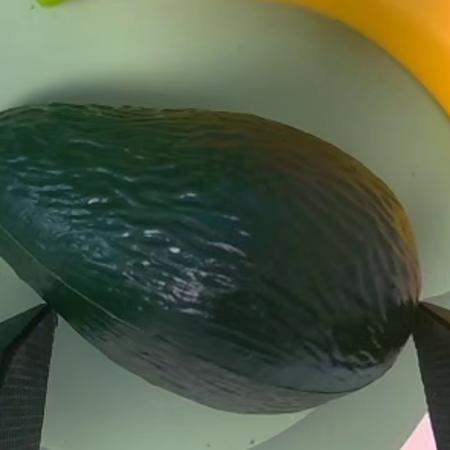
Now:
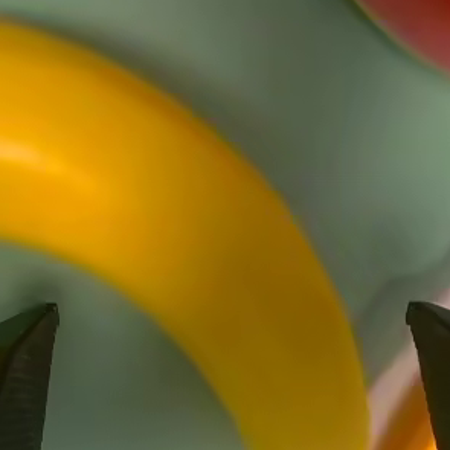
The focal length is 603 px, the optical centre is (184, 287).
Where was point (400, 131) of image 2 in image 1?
out of view
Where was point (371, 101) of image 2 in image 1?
out of view
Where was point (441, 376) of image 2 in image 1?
on the gripper
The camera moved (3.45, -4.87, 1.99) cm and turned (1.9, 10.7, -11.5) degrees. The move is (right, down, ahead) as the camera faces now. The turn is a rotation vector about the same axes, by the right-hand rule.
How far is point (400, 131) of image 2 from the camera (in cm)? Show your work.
In image 1: out of view, so can't triangulate
Estimated depth ≈ 16.0 cm
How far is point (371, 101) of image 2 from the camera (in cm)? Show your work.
In image 1: out of view, so can't triangulate
Estimated depth ≈ 15.4 cm
